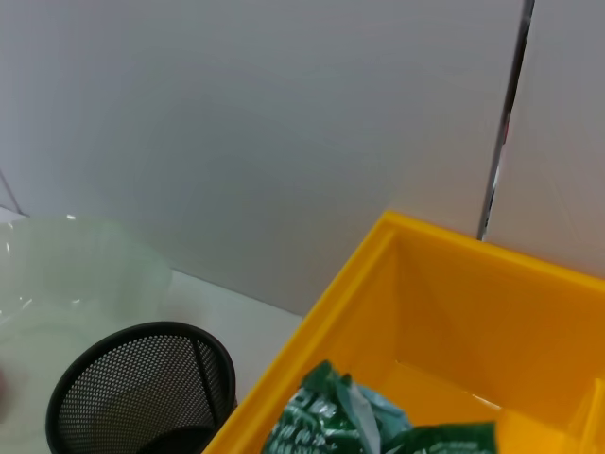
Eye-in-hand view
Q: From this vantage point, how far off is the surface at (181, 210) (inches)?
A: 15.6 inches
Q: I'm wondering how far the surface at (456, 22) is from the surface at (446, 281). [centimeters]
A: 13.8 centimeters
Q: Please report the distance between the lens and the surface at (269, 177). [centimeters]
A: 33.9 centimeters
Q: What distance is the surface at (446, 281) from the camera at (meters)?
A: 0.314 meters
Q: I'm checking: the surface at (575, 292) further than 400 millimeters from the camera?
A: nope
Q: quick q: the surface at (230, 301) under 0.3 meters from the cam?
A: nope
